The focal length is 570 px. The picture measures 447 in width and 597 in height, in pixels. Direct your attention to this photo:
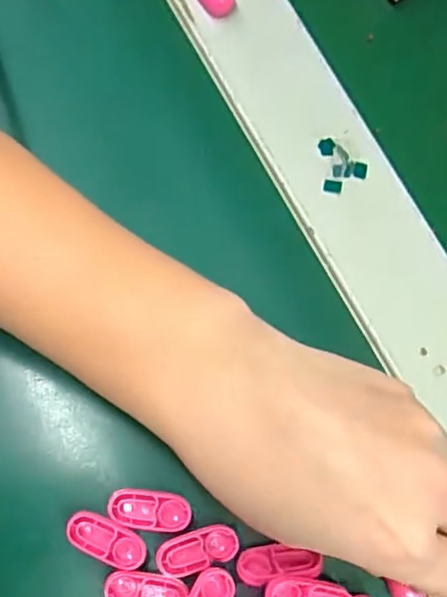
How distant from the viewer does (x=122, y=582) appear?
21.1 cm

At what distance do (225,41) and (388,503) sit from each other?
229mm

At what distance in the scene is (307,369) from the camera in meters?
0.192

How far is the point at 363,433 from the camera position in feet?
0.586

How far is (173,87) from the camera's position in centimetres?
38.8

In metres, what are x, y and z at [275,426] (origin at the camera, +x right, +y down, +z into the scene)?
(0.015, 0.042, 0.180)

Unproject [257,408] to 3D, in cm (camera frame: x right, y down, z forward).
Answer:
(1.0, 3.7, 18.1)

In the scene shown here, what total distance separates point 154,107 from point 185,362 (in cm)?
26.2

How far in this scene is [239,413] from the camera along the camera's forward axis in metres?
0.181

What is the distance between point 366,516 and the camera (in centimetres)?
17.3

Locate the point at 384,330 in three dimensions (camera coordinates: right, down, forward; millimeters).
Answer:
(68, 19, 271)

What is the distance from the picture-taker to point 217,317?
0.188 meters

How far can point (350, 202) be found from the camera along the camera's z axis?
0.951 ft

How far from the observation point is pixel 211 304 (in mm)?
189

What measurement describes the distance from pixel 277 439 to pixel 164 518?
2.97 inches
